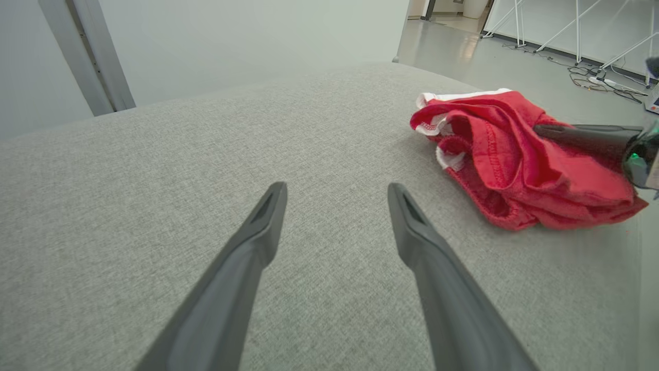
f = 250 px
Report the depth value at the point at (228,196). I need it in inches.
Approx. 6.8 in.

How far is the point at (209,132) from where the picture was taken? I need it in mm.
Approx. 232 mm.

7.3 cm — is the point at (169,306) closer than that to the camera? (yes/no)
No.

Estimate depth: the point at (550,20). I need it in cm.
Approx. 283.1 cm.

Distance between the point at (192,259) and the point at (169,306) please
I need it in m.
Approx. 0.025 m.

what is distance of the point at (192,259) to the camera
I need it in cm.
Approx. 13.5 cm.

